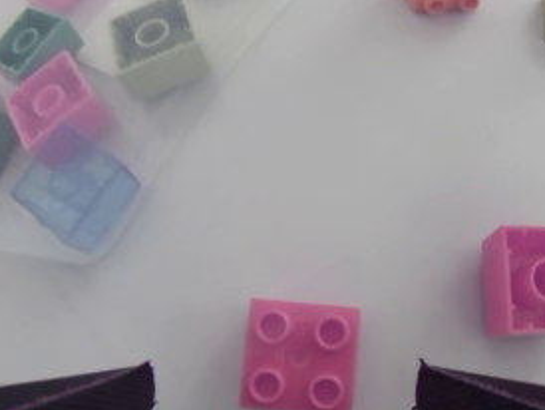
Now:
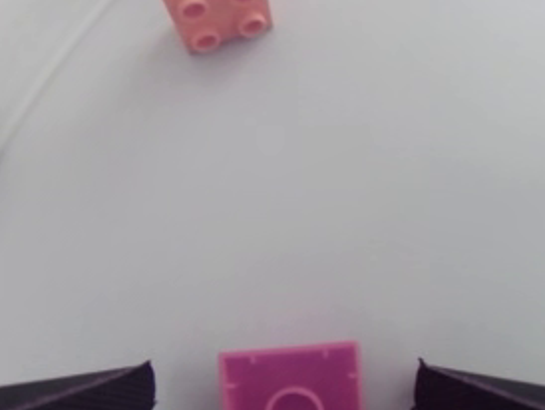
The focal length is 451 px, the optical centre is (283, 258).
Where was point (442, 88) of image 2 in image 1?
out of view
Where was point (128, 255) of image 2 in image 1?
[386, 154]
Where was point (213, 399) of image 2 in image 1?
[463, 273]
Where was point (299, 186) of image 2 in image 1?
[516, 122]
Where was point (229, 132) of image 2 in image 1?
[460, 75]
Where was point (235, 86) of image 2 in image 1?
[459, 43]
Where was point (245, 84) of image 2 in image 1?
[467, 43]
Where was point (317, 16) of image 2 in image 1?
[508, 6]
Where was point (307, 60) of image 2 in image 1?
[508, 36]
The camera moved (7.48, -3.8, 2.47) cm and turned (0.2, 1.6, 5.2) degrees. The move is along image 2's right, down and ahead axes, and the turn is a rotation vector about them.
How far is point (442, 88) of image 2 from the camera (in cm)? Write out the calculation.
In image 1: out of view, so can't triangulate
Estimated depth ≈ 13.0 cm
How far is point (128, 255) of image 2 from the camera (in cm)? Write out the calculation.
In image 1: (386, 154)
Lens distortion: too large to triangulate
Estimated depth ≈ 12.9 cm
